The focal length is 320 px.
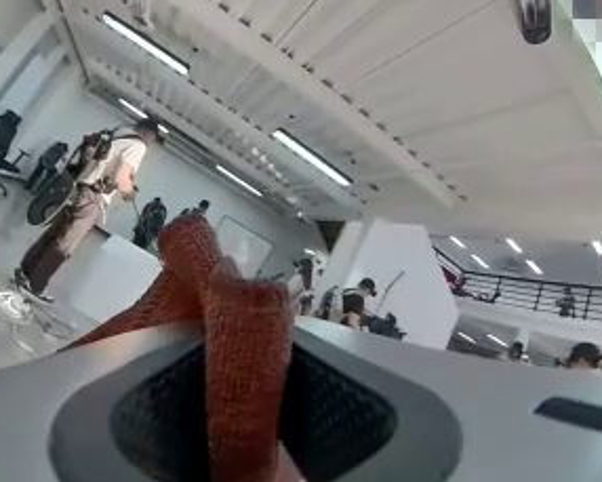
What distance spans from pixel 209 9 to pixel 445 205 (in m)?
3.495

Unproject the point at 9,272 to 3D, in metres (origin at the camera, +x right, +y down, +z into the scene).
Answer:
(-2.332, 0.396, 2.006)

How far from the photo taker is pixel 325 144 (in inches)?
159.29

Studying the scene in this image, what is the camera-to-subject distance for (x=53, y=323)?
193.8 cm

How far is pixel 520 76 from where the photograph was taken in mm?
1869

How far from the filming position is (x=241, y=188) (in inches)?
210.37

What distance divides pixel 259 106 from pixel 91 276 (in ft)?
9.250

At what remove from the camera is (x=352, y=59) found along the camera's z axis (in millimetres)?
2430

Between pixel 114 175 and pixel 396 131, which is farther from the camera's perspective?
pixel 396 131

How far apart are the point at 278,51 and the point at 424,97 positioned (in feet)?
4.563

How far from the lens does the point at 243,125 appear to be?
443.9cm

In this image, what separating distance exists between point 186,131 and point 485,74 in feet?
14.190

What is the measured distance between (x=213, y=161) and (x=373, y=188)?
8.626 feet

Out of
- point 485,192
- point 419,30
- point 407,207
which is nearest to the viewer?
point 419,30

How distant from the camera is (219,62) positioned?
3.178 meters

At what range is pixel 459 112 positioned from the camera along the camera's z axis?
2.496 m

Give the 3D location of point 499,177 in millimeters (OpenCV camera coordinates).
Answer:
(2079, -562, 3107)

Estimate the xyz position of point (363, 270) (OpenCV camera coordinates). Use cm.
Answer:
(97.1, 47.1, 514.6)

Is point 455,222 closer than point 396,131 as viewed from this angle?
No

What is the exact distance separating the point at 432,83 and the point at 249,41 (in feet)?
5.455

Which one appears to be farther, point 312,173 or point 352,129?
point 312,173

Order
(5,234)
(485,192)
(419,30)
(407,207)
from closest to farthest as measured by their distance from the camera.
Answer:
(419,30) < (5,234) < (485,192) < (407,207)

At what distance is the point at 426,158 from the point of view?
11.208 ft
